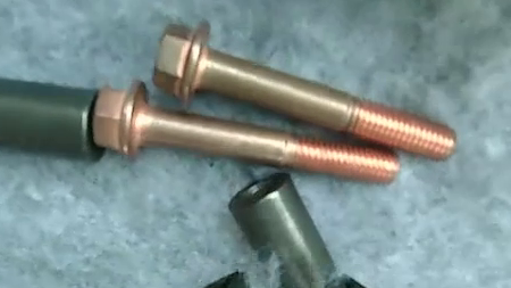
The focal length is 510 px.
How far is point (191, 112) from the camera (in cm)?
13.1
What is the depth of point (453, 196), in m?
0.14
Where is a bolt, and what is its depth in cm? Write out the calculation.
Position in the image: (187, 66)
Edge pixels: (159, 47), (391, 147)
Size in pixels = √((391 − 159)² + (147 − 47)²) = 253 px
Actual size ≈ 6.0 cm
Depth = focal length × actual size / size in pixels = 510 × 6.0 / 253 = 12.1 cm
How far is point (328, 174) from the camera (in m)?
0.14
